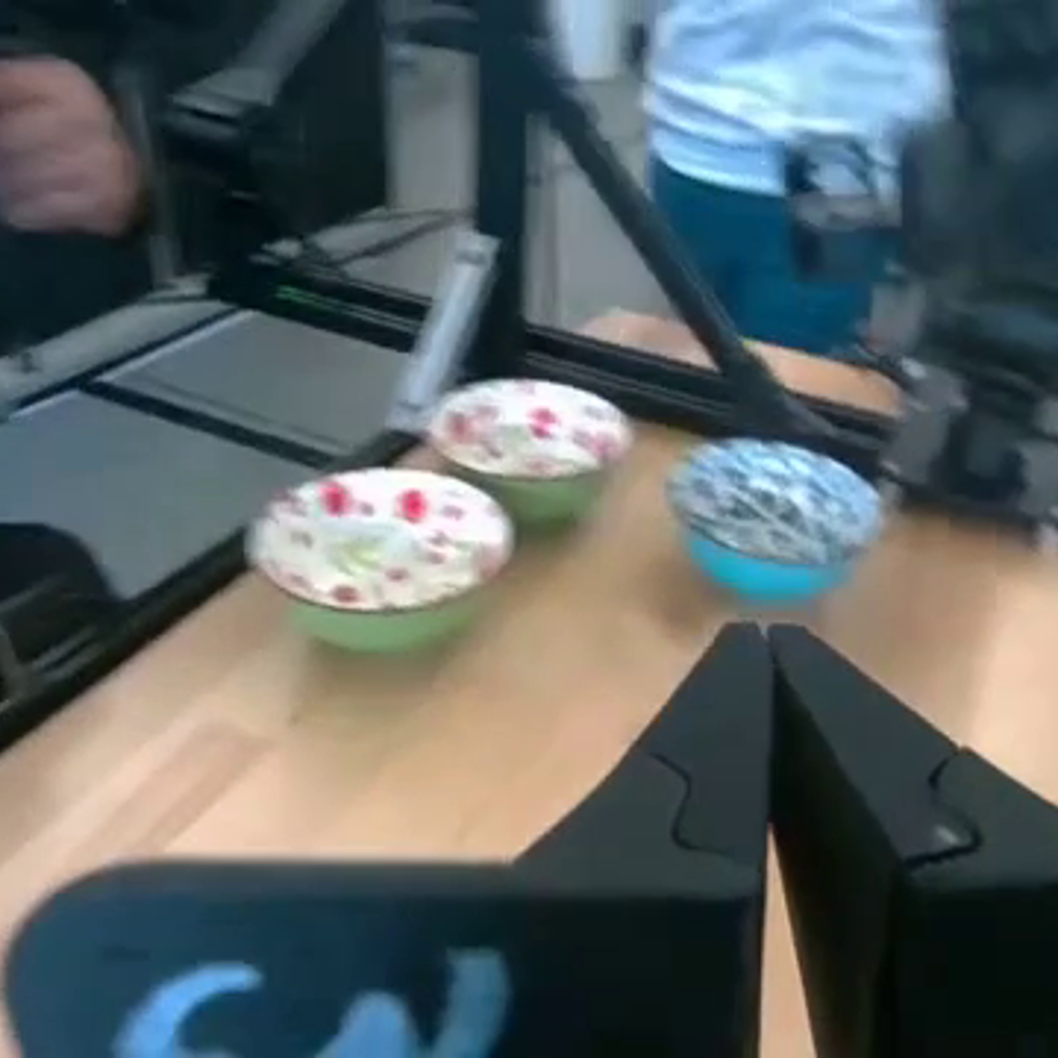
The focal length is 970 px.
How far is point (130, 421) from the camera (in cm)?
237.6
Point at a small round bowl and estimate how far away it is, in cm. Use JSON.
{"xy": [383, 542], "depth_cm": 51.3}
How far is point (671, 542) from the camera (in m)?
0.59
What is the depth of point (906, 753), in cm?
7.5
